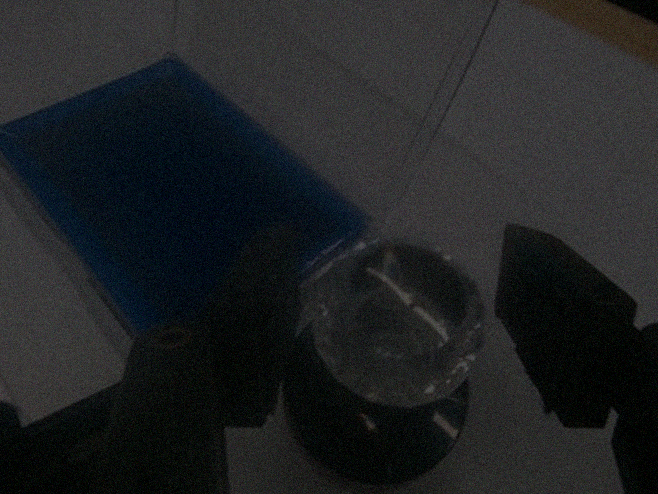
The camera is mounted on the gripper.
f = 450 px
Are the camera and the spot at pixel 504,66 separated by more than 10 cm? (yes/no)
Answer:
yes
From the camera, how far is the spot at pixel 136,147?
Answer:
Looks like 18.4 cm.
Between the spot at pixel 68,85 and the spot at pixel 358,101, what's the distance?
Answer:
Best guess: 14.2 cm.
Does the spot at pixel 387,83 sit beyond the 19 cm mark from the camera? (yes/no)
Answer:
yes
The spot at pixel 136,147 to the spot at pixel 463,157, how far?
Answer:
It comes to 14.2 cm.
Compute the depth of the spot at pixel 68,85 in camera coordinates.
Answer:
It's about 22.7 cm away.
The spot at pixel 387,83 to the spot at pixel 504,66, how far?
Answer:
Straight line: 7.3 cm.
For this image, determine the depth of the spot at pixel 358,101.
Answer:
22.8 cm from the camera.
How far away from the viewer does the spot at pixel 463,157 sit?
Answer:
20.8 cm.
